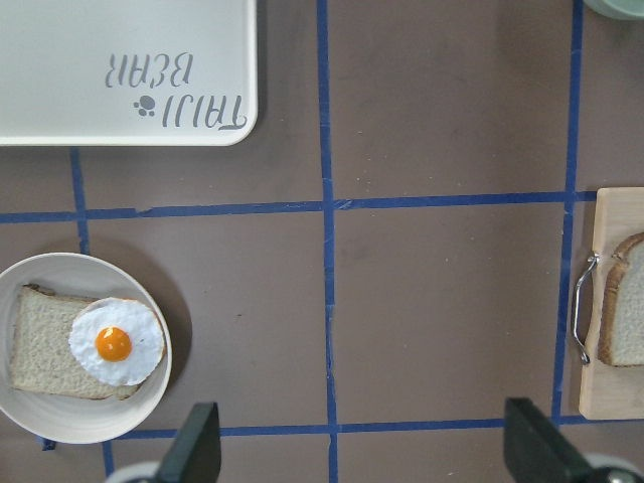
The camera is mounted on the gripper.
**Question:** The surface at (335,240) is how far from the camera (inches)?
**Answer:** About 18in.

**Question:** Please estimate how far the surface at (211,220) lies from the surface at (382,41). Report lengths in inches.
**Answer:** Around 9in.

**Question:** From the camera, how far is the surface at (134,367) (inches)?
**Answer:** About 18in.

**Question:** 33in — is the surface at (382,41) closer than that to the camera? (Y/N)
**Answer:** Y.

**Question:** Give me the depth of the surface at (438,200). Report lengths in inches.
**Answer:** Approximately 18in.

